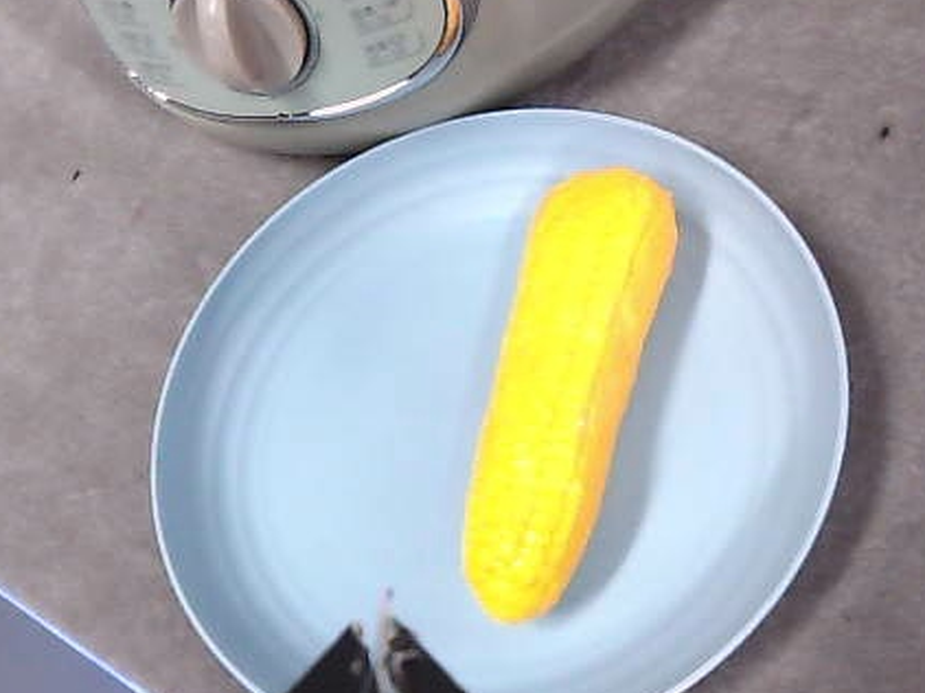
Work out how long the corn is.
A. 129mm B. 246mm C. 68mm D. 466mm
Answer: A
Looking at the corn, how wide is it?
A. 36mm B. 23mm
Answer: A
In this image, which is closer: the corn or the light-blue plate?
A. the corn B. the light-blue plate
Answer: A
